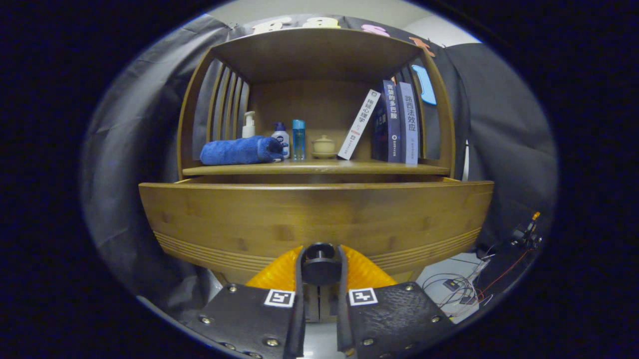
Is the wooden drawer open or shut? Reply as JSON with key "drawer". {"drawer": "open"}
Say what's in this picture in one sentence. A gripper with orange-lined fingers is in front of a wooden cabinet whose shelf holds a blue rolled cloth, some bottles, a small lidded pot and a few books.
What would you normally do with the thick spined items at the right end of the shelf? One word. Reading
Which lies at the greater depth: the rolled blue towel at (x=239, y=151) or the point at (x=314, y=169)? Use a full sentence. For the rolled blue towel at (x=239, y=151) versus the point at (x=314, y=169), the deeper object is the rolled blue towel.
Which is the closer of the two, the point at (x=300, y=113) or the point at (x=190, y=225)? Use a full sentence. Checking the point at (x=300, y=113) against the point at (x=190, y=225), the one with less depth is the point at (x=190, y=225).
